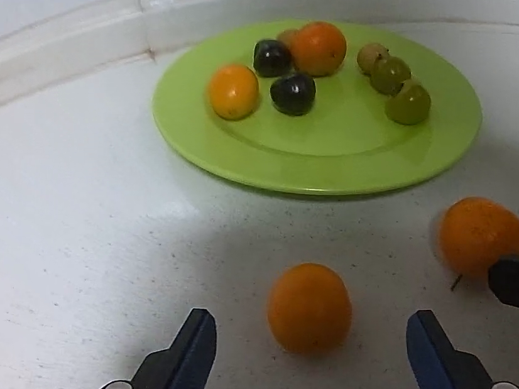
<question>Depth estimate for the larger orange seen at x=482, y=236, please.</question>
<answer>0.145 m</answer>
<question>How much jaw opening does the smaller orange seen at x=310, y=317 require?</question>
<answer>0.030 m</answer>
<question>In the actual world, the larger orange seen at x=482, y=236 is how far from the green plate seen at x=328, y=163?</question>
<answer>0.089 m</answer>
